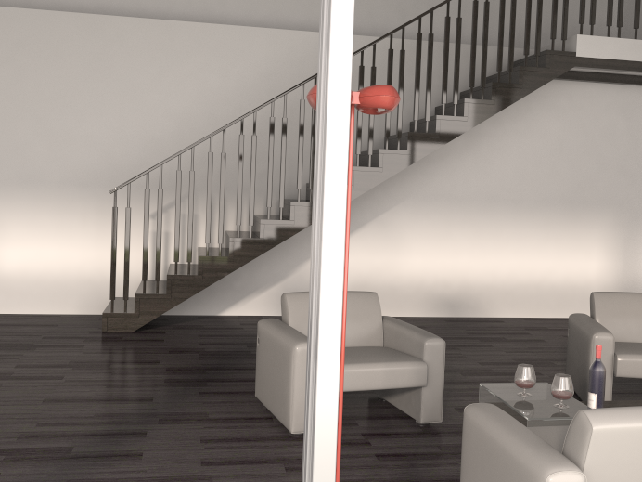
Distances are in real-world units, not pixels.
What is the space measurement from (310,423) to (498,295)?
7.37 meters

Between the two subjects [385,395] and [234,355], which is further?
[234,355]

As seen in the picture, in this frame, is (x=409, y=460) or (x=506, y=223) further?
(x=506, y=223)

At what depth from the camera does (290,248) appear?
344 inches

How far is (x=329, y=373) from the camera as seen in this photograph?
196 centimetres

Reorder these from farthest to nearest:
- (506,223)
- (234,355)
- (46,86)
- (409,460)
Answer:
(506,223) → (46,86) → (234,355) → (409,460)

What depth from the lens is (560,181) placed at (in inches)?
359

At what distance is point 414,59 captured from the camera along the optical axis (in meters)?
8.78

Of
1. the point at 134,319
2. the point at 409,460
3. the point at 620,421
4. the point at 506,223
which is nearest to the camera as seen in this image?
the point at 620,421

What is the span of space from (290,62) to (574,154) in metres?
3.35

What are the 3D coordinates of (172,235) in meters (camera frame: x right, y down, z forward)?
(-1.52, -0.06, 8.54)

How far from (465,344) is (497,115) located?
2822 millimetres

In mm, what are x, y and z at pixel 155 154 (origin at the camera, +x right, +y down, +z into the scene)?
(-1677, -879, 8454)

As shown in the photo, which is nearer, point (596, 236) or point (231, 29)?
point (231, 29)

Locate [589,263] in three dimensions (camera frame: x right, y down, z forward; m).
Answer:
(3.07, 0.26, 9.26)

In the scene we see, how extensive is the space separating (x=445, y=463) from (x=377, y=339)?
4.09 feet

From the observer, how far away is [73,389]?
18.1ft

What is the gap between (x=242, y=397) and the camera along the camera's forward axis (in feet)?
17.8

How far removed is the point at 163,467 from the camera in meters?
4.10

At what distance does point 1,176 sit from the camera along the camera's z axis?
8.25m

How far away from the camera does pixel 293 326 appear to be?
17.0 feet

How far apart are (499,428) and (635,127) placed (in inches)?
281

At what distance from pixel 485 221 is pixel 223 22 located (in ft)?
12.3
